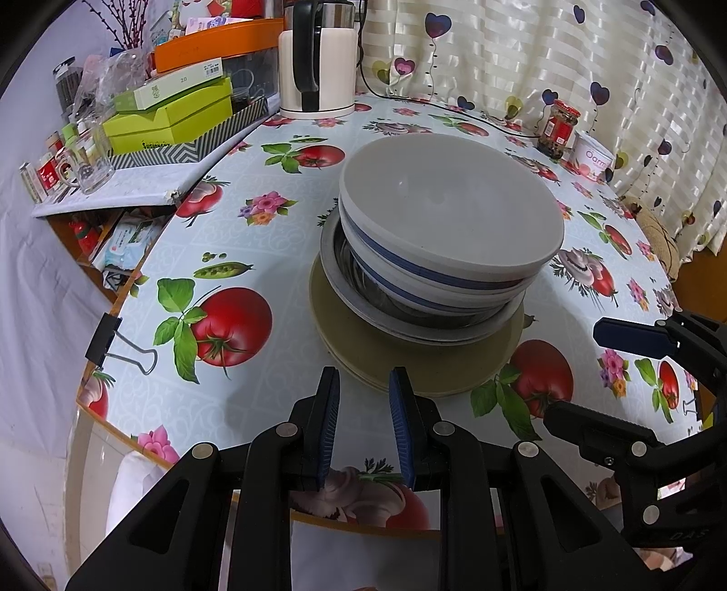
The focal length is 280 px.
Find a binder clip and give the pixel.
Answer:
[109,339]

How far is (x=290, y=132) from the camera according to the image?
1.205 feet

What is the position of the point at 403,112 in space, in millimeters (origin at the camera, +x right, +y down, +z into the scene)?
(85, -386, 460)

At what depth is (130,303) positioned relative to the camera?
0.192 metres

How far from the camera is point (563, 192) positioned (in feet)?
1.149

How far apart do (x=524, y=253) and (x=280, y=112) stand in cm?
51.6

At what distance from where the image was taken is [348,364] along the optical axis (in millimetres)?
152

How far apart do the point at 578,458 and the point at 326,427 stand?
204mm

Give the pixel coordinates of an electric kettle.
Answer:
(318,59)

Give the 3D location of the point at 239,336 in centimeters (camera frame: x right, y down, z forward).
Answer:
(-8.7, 2.2, 18.6)

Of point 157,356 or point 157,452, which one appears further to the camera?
point 157,356

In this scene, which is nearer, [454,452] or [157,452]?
[454,452]

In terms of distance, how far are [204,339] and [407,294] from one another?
0.154m

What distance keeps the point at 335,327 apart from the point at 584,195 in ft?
1.708

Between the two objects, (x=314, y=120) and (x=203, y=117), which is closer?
(x=203, y=117)

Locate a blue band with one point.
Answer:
(433, 268)

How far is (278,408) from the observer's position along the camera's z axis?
16.1cm

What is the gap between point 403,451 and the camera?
78 millimetres

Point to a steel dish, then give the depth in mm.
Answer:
(409,325), 130 mm

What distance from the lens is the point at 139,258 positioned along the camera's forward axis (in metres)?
0.509

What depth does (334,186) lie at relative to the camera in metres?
0.286
